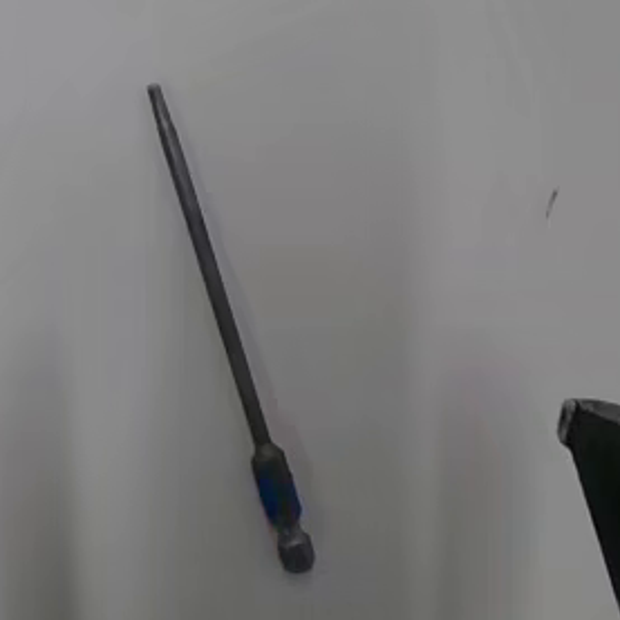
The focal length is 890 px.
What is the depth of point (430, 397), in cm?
17.6
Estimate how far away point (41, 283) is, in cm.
16.6
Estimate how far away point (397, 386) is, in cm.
17.5
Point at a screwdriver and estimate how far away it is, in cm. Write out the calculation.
Pixel: (269, 464)
Edges: (152, 85), (301, 571)
Apparent span = √((301 − 152)² + (571 − 85)²) = 508 px
Real span ≈ 9.8 cm
Distance = focal length × real span / apparent span = 890 × 9.8 / 508 = 17.2 cm
